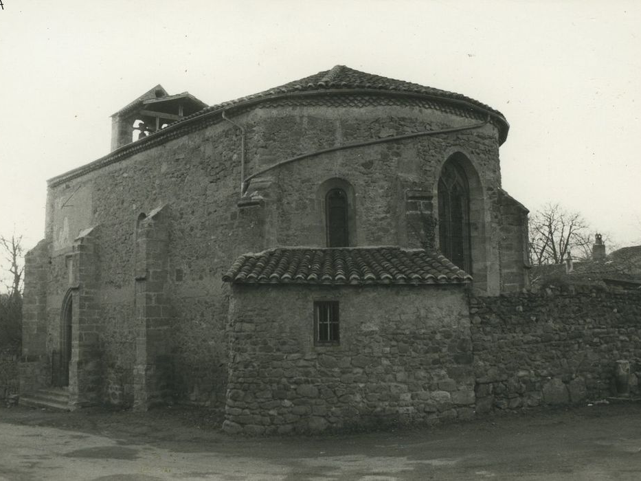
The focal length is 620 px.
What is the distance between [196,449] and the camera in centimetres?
1180

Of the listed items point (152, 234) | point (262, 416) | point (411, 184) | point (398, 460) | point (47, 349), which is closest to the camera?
point (398, 460)

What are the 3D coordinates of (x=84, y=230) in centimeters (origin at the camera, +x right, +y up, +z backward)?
(-837, 35, -2183)

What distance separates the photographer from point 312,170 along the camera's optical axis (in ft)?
48.9

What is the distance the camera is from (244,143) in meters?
15.5

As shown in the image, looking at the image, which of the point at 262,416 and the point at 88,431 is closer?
the point at 262,416

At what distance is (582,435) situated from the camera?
1100 cm

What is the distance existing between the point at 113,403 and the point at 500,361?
12.2 meters

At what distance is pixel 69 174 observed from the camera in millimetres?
23188

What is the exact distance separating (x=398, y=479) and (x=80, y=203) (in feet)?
58.5

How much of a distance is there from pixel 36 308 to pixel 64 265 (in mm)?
2236

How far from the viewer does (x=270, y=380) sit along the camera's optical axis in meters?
12.4

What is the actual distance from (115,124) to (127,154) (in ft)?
15.2

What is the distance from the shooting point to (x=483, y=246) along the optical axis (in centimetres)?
1617

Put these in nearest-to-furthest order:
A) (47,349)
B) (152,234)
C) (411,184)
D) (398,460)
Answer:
1. (398,460)
2. (411,184)
3. (152,234)
4. (47,349)

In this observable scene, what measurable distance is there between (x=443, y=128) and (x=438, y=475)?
30.8 ft

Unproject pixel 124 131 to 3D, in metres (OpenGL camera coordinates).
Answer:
(-7.49, 4.17, -23.58)

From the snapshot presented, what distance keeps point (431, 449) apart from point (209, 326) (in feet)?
25.0

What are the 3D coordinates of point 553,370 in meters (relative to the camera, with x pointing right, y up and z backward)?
(5.20, -2.91, -13.77)

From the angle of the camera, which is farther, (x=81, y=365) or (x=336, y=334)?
(x=81, y=365)

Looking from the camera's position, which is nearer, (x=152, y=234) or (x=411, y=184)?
(x=411, y=184)

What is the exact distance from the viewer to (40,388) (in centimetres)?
2247

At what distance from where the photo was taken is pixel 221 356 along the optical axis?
51.7ft
